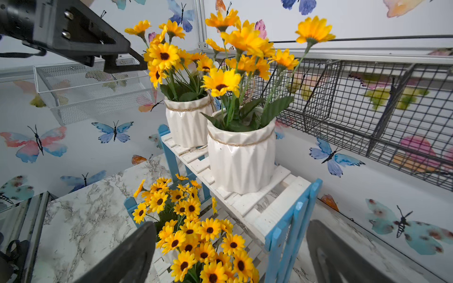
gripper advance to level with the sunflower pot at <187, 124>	19 centimeters
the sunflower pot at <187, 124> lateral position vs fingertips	7 centimeters left
